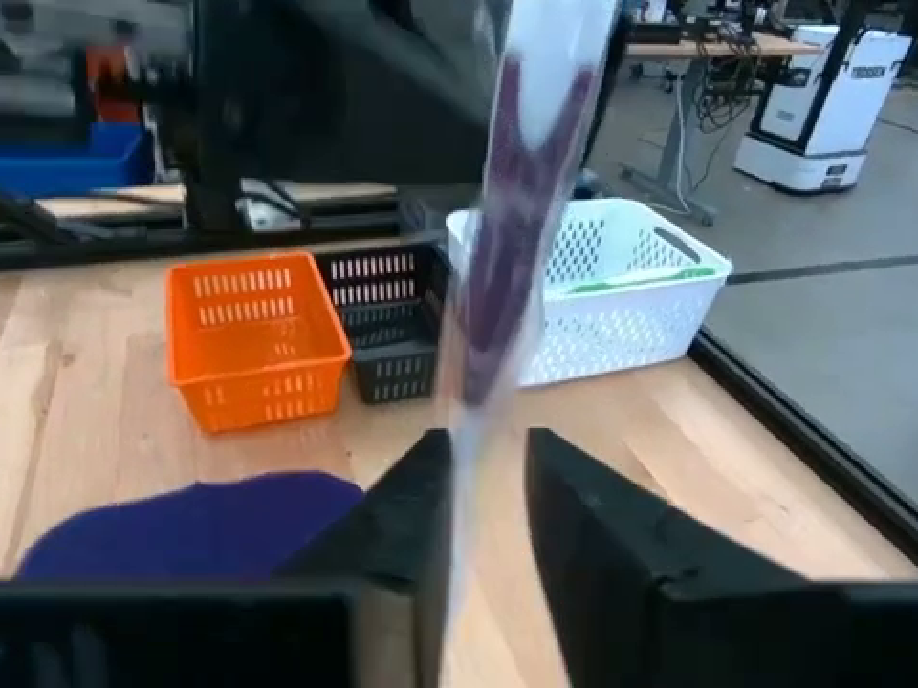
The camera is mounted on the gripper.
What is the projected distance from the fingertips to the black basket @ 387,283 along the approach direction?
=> Something like 43.0 centimetres.
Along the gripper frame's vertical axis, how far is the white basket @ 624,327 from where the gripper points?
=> For the arm to point straight at the white basket @ 624,327, its up/down shift in the gripper frame is 9.1 centimetres down.
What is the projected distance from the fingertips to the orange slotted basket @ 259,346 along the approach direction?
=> Something like 36.6 centimetres.
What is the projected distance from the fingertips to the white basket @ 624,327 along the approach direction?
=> Something like 33.8 centimetres.
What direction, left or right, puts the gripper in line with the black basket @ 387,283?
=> Easy: left.
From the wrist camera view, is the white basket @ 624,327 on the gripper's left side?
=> no
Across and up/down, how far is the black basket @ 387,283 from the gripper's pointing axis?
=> To line the gripper up with the black basket @ 387,283 in its own frame, it should move 4.5 centimetres left and 8.3 centimetres down.
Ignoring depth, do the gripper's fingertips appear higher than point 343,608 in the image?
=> Yes.
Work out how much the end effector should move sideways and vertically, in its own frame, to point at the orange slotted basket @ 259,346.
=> It's 14.4 centimetres left and 11.7 centimetres down in the gripper's frame.
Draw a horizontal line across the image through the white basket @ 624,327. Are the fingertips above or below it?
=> The fingertips appear below the white basket @ 624,327 in the image.
